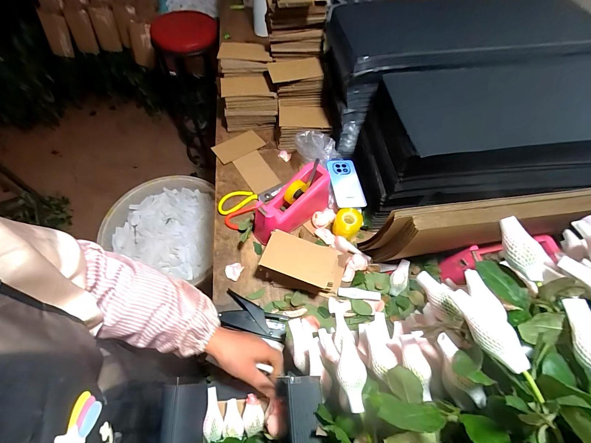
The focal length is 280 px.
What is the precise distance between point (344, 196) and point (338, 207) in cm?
3.1

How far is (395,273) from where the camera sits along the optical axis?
621mm

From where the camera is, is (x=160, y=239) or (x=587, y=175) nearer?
(x=587, y=175)

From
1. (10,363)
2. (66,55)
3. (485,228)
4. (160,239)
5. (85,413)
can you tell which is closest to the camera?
(10,363)

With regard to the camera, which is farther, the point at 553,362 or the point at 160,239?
the point at 160,239

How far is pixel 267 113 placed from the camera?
2.606 feet

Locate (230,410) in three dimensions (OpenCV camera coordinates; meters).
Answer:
(-0.109, 0.315, 0.450)

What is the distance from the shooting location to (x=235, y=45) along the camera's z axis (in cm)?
79.4

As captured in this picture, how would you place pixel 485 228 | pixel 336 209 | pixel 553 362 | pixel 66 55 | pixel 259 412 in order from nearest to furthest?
pixel 553 362 → pixel 259 412 → pixel 485 228 → pixel 336 209 → pixel 66 55

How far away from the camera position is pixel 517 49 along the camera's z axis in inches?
25.88

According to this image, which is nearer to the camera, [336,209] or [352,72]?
[352,72]

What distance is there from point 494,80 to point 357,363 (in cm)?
72.1

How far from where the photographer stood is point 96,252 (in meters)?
0.36

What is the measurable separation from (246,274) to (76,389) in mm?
401

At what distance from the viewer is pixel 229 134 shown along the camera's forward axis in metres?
0.82

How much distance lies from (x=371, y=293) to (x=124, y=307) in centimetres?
46.0

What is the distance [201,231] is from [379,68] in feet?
2.94

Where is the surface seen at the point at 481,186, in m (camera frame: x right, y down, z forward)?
(0.383, -0.071, 0.600)

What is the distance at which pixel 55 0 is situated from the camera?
5.739ft

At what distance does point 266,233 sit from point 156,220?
2.415 ft

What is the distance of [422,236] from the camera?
49.9 centimetres

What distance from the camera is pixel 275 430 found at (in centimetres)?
40.9

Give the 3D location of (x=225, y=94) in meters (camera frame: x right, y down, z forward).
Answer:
(-0.186, -0.332, 0.743)
